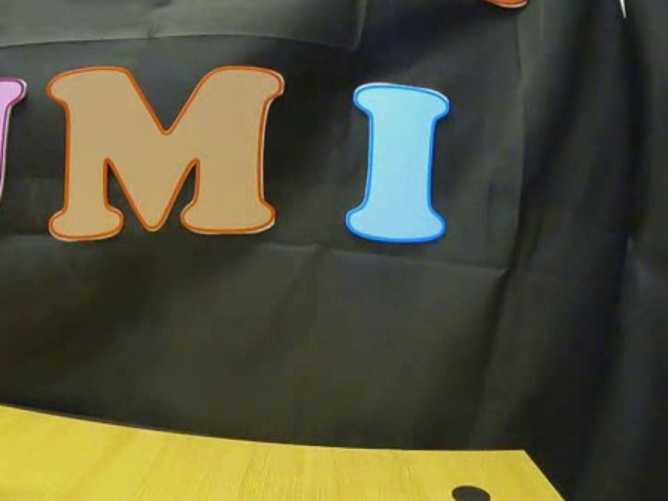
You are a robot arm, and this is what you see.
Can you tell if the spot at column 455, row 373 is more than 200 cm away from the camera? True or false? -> False.
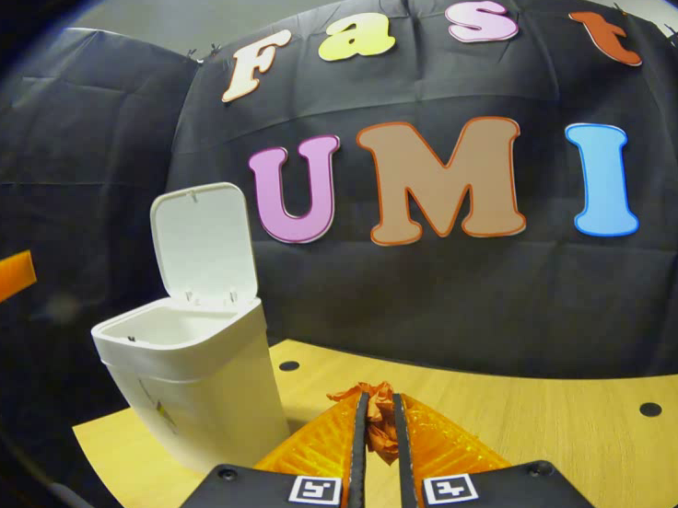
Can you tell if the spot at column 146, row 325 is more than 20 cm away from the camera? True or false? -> True.
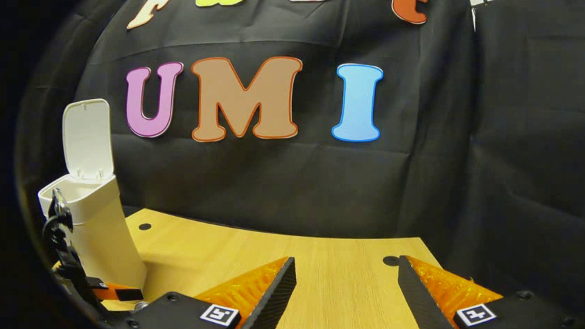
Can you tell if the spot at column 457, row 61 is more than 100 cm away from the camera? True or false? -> False.
